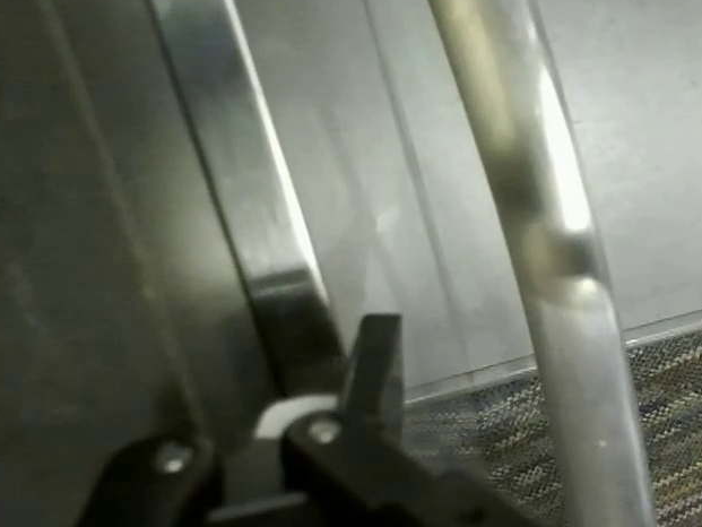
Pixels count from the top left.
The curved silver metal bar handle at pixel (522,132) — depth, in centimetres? Measured from the camera, the curved silver metal bar handle at pixel (522,132) is 19.0 centimetres away.
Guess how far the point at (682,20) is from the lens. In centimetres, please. The range from the camera to the point at (682,20) is 90.6 centimetres.
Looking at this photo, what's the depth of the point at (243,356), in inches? The distance between the lens and the point at (243,356) is 5.9 inches.
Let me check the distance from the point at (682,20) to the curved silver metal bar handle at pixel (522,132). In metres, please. The point at (682,20) and the curved silver metal bar handle at pixel (522,132) sit about 0.830 metres from each other.
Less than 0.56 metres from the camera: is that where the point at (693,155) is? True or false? False
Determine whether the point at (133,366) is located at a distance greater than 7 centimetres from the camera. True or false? True
